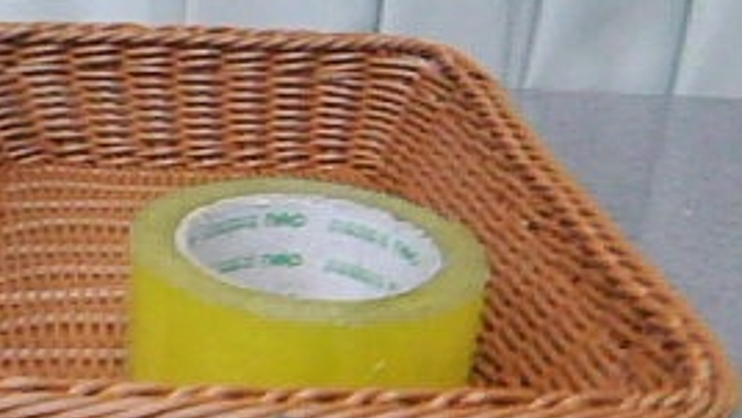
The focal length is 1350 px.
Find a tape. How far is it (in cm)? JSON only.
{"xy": [369, 311], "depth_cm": 37.6}
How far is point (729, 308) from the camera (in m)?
0.554
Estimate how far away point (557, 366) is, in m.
0.424
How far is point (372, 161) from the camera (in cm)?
62.4
